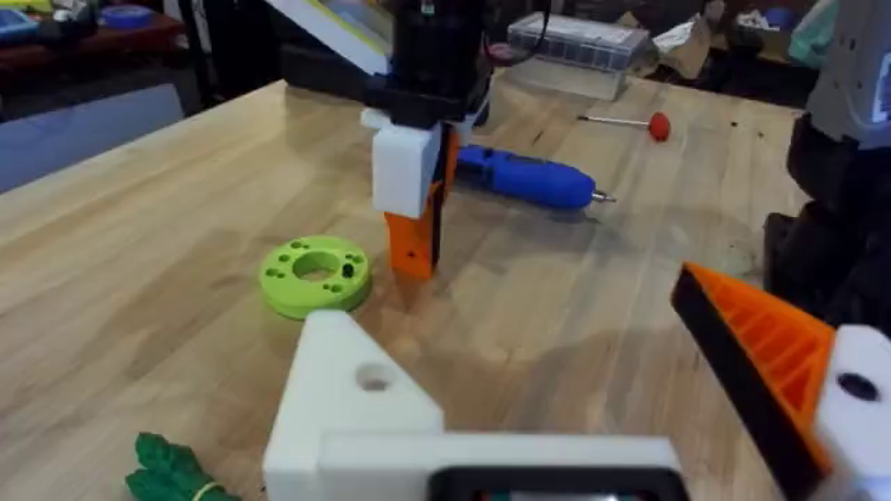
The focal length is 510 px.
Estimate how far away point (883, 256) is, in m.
0.345
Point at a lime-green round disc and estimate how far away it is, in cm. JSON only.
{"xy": [316, 269], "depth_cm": 43.3}
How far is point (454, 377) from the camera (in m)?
0.355
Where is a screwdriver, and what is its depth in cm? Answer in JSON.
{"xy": [533, 180], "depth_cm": 51.7}
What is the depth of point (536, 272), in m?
0.452
